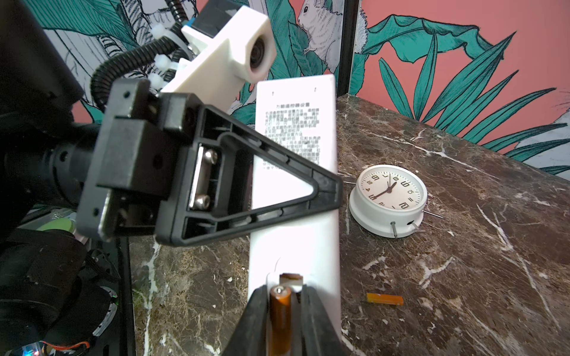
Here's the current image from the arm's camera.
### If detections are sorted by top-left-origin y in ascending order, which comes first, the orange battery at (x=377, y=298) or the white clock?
The white clock

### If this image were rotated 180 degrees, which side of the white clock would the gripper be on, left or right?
Right

